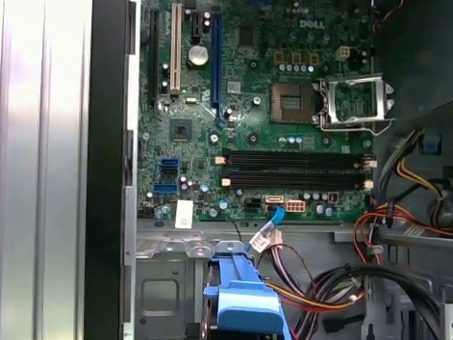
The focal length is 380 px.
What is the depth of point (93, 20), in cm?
21.2
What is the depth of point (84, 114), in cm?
38.1
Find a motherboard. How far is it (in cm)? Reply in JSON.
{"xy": [234, 143], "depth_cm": 37.5}
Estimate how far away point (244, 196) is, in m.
0.372
